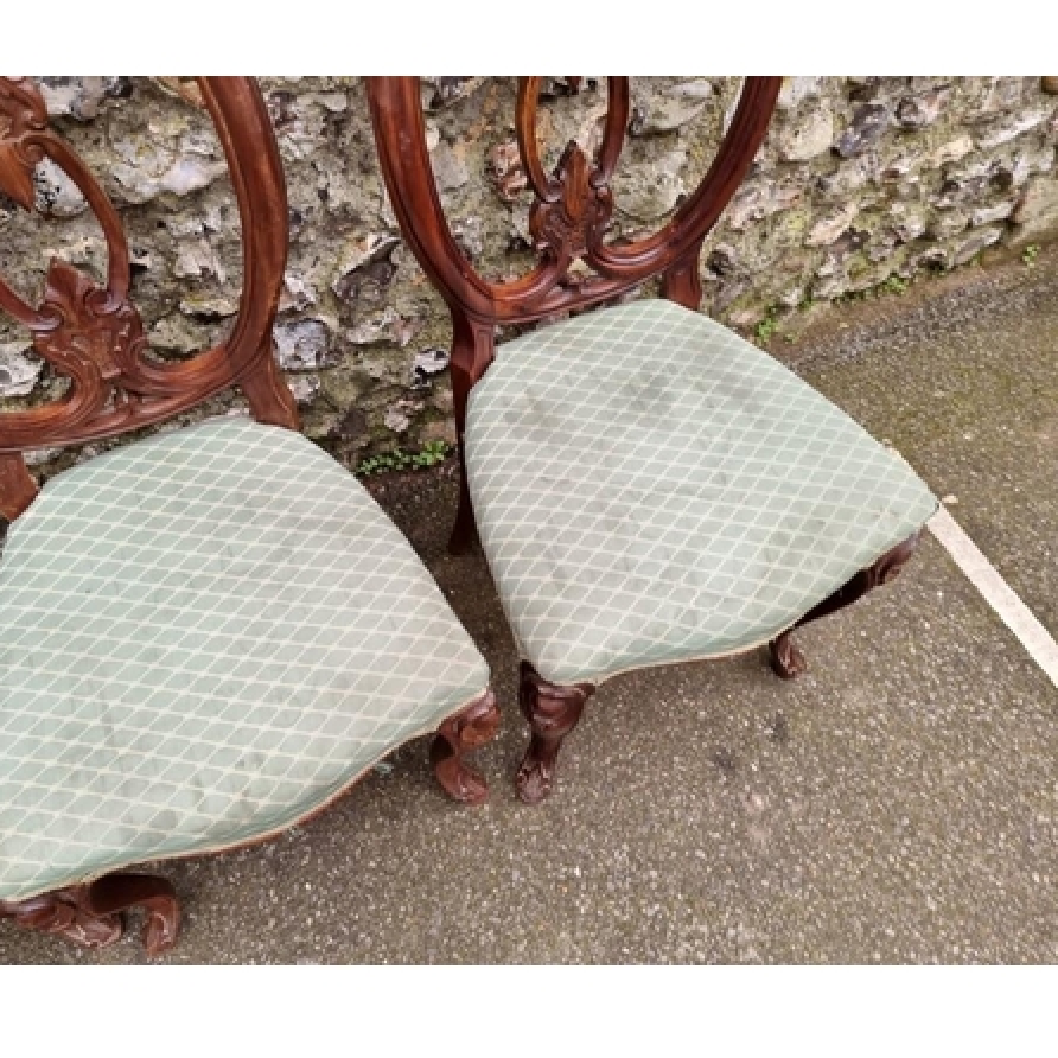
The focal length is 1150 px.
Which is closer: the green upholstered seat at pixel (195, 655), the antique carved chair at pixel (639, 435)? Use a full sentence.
The green upholstered seat at pixel (195, 655) and the antique carved chair at pixel (639, 435) differ in depth, and the closer of them is the green upholstered seat.
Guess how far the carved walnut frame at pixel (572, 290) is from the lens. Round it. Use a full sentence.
The carved walnut frame at pixel (572, 290) is at a depth of 1.3 m.
